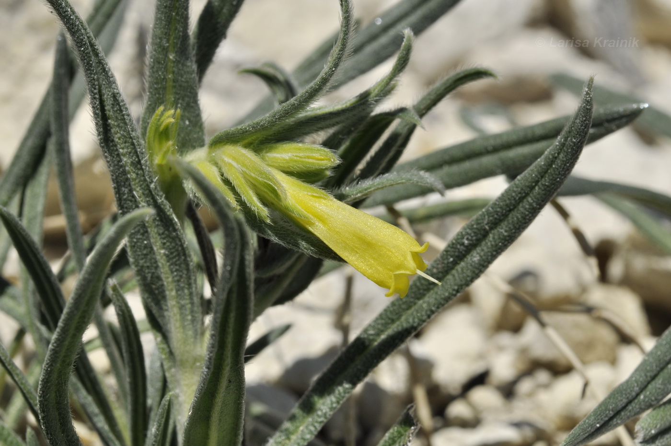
How wide is the yellow tubular flower seen at [357, 236], so I know how far to open the claw? I need it in millimetres. Digits only. -> 7
Find the depth of the narrow green leaf seen at [68, 184]. I need it in millimetres. Digits only. -> 178
How long is the yellow tubular flower seen at [357, 236] in reality? I need it in millimetres. Digits only. -> 24
Between the yellow tubular flower seen at [357, 236] and the narrow green leaf seen at [68, 184], what's the distance? I need it in millimetres. Digits only. -> 68
